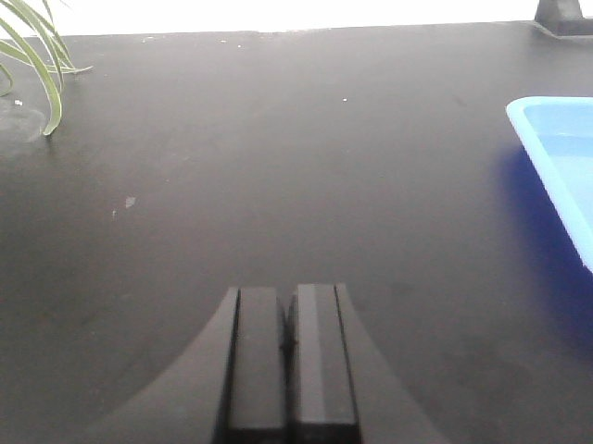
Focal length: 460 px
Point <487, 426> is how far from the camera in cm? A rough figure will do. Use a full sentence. In camera coordinates, point <487, 426> has a depth of 22 centimetres.
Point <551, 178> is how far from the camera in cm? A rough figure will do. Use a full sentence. In camera coordinates, point <551, 178> has a depth of 33 centimetres.
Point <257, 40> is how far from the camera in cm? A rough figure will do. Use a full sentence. In camera coordinates, point <257, 40> has a depth of 73 centimetres.
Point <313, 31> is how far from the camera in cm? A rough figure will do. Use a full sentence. In camera coordinates, point <313, 31> has a depth of 75 centimetres.
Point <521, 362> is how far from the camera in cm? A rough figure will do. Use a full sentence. In camera coordinates, point <521, 362> has a depth of 25 centimetres.
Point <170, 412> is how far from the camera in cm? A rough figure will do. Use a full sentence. In camera coordinates, point <170, 412> has a depth of 7 centimetres.
